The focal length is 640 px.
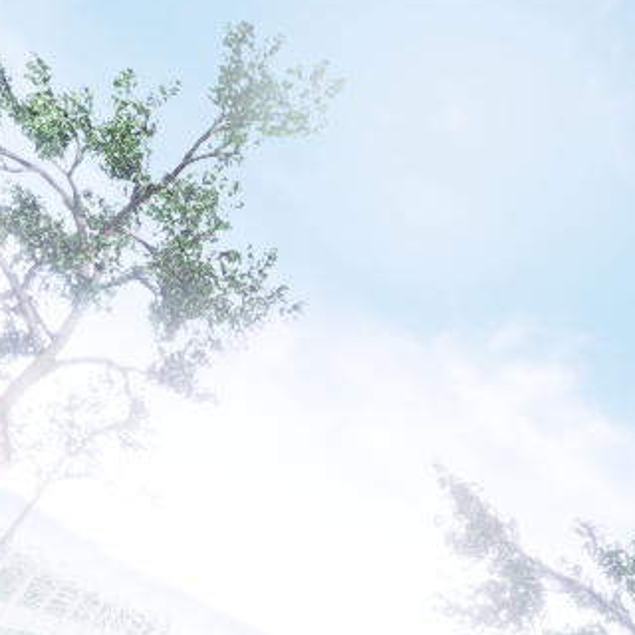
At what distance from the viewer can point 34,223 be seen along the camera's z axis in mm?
34371

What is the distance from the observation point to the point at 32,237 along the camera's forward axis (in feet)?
113

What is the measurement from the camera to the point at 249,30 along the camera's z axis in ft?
116

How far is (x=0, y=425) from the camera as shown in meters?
50.1

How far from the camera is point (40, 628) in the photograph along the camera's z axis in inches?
1370

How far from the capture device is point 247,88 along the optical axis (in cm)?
3696

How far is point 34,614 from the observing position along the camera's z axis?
33.6 m
